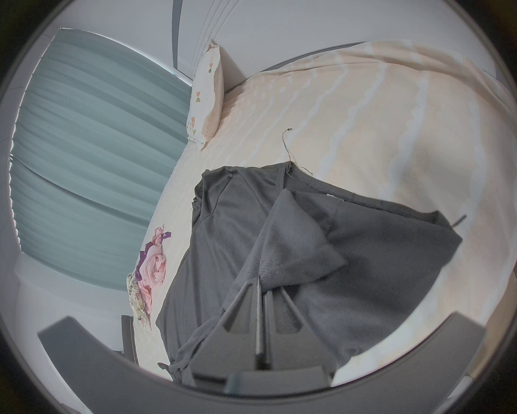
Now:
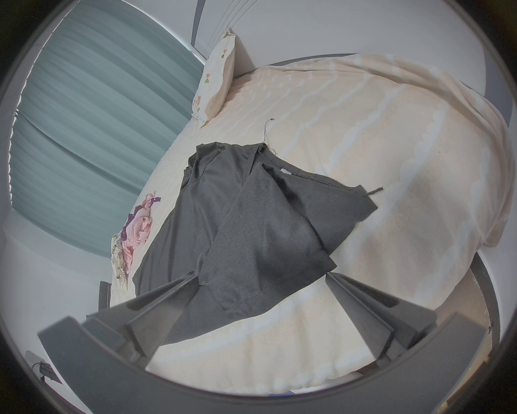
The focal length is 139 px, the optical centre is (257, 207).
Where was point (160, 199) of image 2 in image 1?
[170, 234]
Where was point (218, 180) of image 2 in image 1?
[239, 214]
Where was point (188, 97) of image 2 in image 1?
[181, 121]
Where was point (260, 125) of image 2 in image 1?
[275, 139]
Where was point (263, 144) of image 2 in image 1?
[291, 163]
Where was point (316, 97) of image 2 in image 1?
[335, 96]
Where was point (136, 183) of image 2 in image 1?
[142, 215]
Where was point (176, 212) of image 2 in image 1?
[192, 254]
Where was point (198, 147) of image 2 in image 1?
[204, 175]
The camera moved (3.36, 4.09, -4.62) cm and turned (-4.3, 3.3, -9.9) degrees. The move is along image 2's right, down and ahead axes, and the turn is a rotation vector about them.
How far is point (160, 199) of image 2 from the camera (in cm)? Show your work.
Same point in image 1: (170, 234)
Lens distortion: too large to triangulate
Estimated depth ≈ 50.0 cm
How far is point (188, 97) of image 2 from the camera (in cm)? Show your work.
Same point in image 1: (181, 121)
Lens distortion: too large to triangulate
Estimated depth ≈ 111.4 cm
